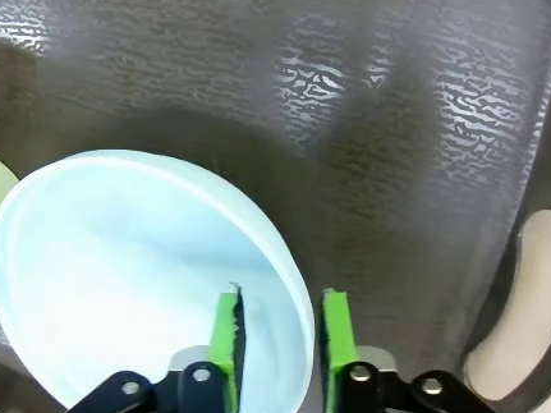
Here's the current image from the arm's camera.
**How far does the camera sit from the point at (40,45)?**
16.9 cm

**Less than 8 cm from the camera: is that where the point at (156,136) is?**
no

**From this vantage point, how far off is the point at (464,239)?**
15.5 cm

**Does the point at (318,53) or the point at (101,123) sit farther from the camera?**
the point at (101,123)

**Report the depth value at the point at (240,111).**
15.9 cm

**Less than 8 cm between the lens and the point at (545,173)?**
no

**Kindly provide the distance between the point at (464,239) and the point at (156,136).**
11.9 cm

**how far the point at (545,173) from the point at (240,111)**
10.7 cm

